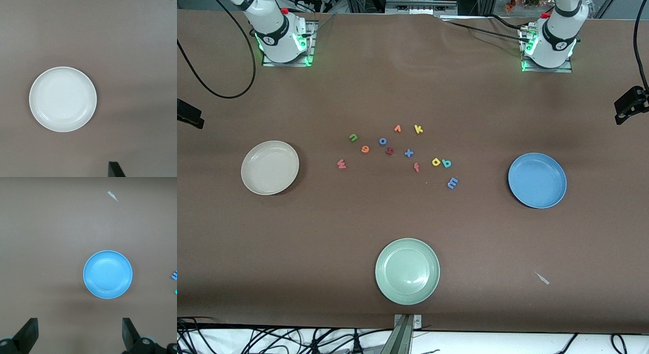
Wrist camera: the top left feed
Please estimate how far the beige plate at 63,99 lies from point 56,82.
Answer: 5.5 centimeters
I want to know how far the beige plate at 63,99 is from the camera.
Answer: 56.6 centimeters
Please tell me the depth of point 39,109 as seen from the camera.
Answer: 55.9 centimeters
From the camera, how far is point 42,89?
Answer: 55.2 centimeters
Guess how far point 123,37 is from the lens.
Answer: 55.7 centimeters
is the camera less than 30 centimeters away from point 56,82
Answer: nope
